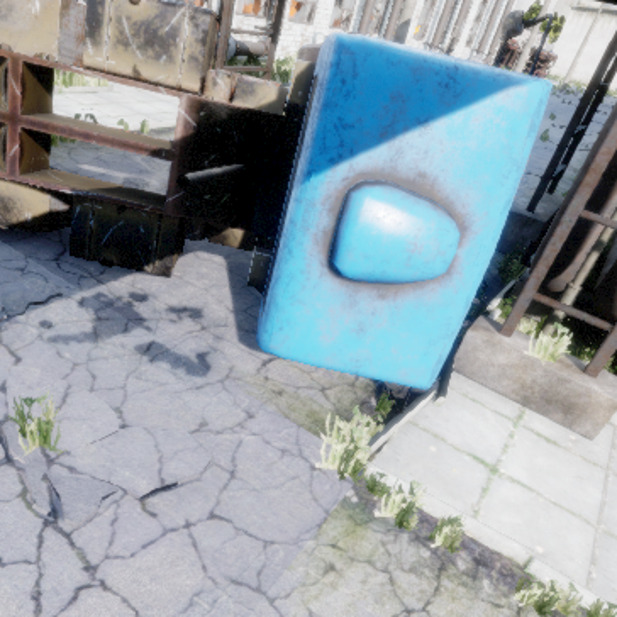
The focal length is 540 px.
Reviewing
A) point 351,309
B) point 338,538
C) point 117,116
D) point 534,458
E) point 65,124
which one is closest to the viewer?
point 338,538

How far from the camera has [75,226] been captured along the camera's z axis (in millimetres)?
6908

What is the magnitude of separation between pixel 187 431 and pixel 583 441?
4509 mm

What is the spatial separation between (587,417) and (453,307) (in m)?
2.55

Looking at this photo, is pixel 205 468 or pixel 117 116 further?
pixel 117 116

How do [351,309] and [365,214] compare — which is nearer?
[365,214]

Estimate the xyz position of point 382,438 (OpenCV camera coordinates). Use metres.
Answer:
(0.70, 1.28, 5.30)

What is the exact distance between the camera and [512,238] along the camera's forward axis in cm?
1122

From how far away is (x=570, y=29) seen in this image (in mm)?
76870

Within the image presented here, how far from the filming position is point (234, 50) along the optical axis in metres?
24.4

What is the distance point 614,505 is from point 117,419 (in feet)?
16.1

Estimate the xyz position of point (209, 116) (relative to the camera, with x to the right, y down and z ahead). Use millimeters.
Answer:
(-1191, -2227, 6492)

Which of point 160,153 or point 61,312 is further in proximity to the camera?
point 160,153

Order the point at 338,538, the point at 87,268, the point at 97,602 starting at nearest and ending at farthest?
the point at 97,602, the point at 338,538, the point at 87,268

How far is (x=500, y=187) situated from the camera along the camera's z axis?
476 cm

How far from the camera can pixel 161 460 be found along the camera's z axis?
14.4 ft

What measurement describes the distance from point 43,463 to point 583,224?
640 cm

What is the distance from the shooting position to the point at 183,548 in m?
3.80

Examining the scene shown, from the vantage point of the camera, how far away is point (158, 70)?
6.38 metres

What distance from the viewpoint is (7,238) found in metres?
7.05

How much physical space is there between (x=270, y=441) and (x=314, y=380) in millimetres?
1197

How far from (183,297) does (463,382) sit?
365 cm

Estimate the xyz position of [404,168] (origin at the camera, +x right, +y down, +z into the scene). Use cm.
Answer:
(75, -111, 462)
